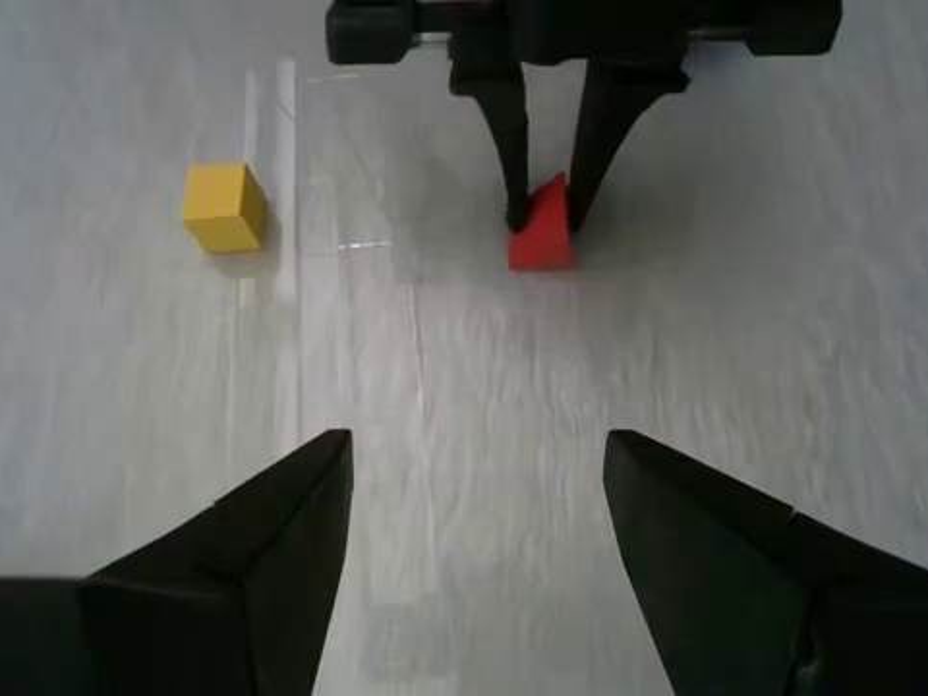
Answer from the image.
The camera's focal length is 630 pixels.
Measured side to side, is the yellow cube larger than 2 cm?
Yes.
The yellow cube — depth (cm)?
28.8
